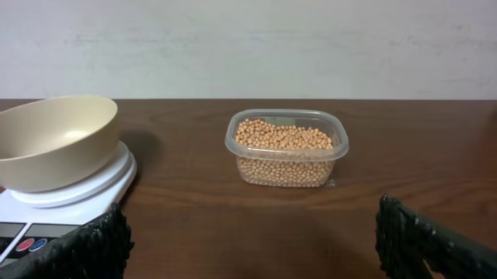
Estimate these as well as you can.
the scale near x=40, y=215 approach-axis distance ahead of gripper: 15.0 cm
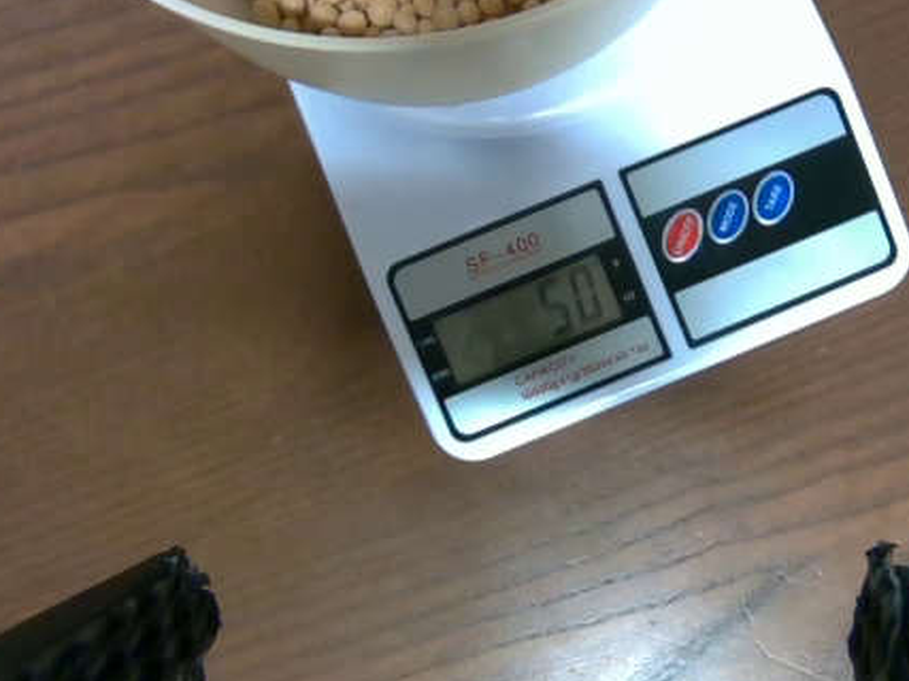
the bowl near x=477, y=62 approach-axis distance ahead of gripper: 7.2 cm
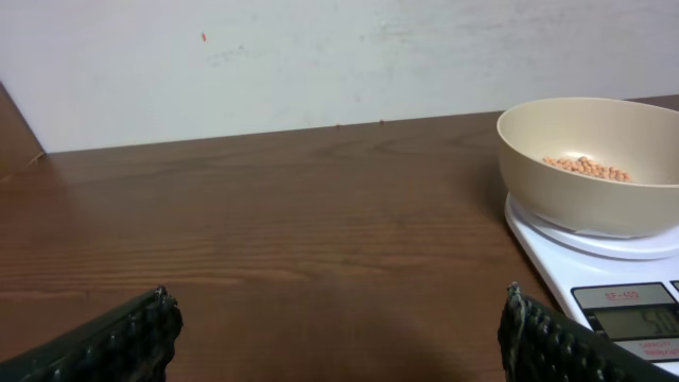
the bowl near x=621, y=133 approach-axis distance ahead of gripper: 25.3 cm
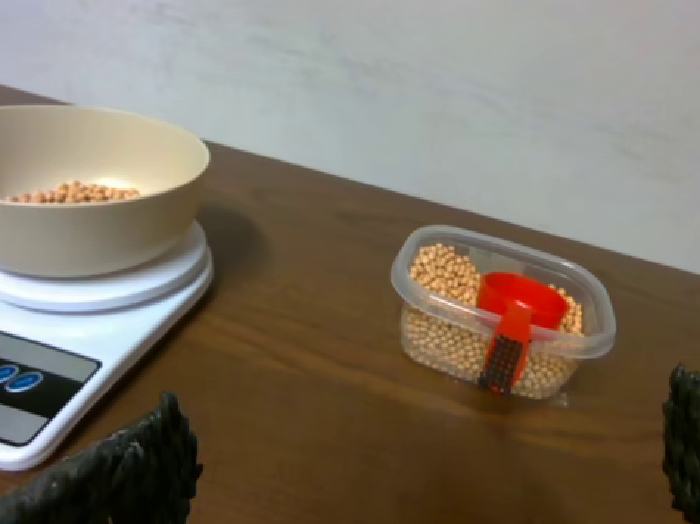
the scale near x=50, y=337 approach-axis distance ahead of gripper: 16.0 cm
